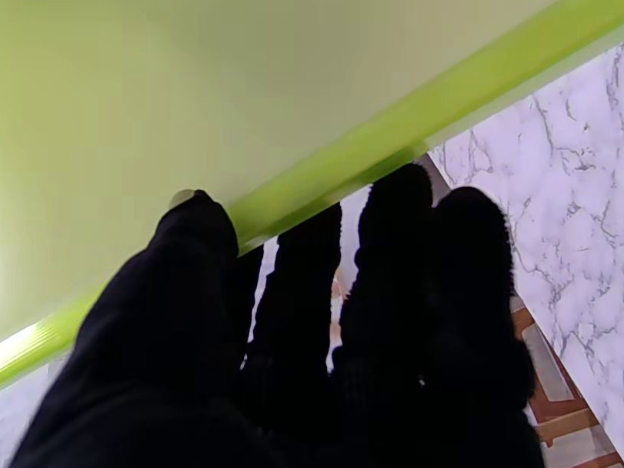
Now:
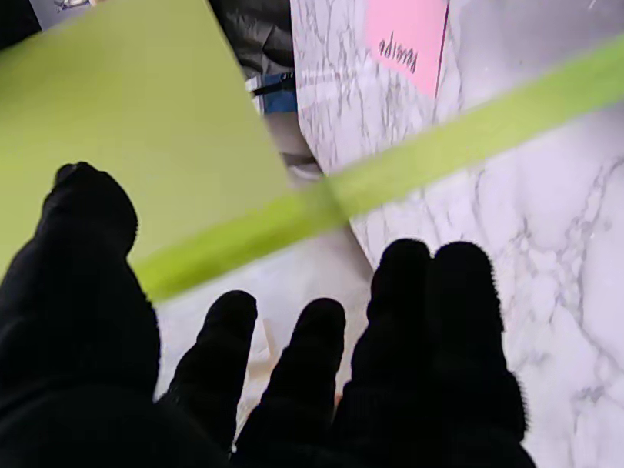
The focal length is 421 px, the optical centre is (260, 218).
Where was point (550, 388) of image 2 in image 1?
out of view
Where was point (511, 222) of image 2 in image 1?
out of view
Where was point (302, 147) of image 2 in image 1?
hidden
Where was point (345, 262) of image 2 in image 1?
hidden
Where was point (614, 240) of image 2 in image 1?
out of view
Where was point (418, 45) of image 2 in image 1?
out of view
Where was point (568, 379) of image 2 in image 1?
out of view
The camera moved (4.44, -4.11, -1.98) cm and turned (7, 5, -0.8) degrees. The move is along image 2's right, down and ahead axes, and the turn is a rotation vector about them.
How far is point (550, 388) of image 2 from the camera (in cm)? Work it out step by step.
In image 1: out of view, so can't triangulate
Depth by eye ~ 28.7 cm
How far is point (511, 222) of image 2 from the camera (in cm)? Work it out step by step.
In image 1: out of view, so can't triangulate
Depth by eye ~ 29.3 cm
